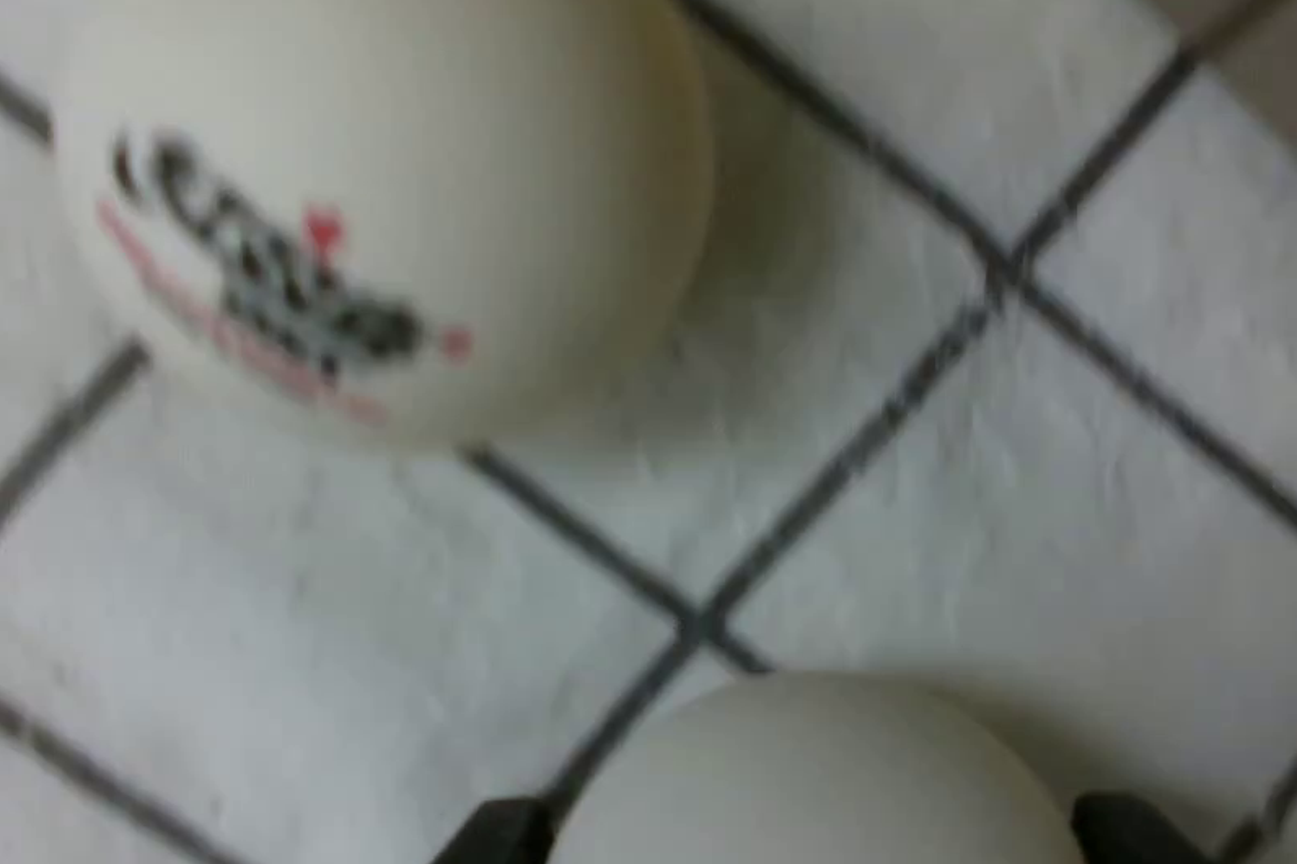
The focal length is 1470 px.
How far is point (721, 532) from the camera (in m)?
0.120
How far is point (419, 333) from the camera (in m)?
0.082
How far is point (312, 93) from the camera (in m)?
0.078
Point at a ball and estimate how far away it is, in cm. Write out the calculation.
Pixel: (380, 114)
Opposite edges: (59, 180), (712, 180)
Apparent size = 712 - 59 = 653 px
True size ≈ 3.8 cm
Distance from the camera = focal length · true size / apparent size = 1470 · 3.8 / 653 = 8.6 cm
